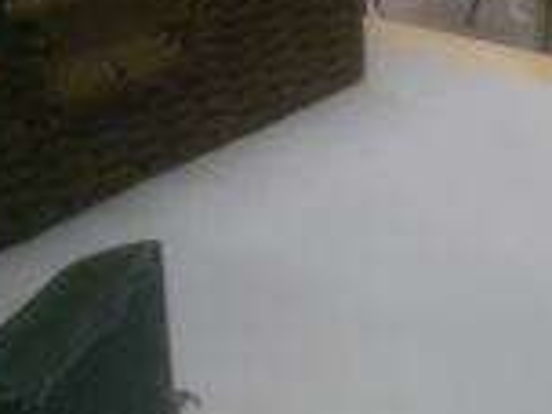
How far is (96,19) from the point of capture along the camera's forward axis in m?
0.41

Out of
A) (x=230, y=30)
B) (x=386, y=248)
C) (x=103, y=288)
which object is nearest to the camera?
(x=103, y=288)

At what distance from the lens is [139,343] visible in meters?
0.09

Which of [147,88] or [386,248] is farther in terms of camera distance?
[147,88]

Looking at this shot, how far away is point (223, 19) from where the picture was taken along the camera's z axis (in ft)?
1.51

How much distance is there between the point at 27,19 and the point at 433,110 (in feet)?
0.83

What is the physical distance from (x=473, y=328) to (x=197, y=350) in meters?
0.12

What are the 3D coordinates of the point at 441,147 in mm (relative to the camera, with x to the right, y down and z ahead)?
(100, -36, 466)

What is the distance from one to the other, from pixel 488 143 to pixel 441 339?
0.602 feet

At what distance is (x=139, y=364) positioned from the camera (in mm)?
89

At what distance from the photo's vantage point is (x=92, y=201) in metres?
0.44

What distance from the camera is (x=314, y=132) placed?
1.646 ft

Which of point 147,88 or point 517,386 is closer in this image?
point 517,386

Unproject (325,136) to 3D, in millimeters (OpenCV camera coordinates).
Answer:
(32, -44, 494)

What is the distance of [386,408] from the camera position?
290mm

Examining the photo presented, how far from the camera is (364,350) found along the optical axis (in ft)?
1.05

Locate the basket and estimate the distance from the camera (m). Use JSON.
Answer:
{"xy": [59, 74], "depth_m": 0.403}

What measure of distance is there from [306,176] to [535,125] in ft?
0.49
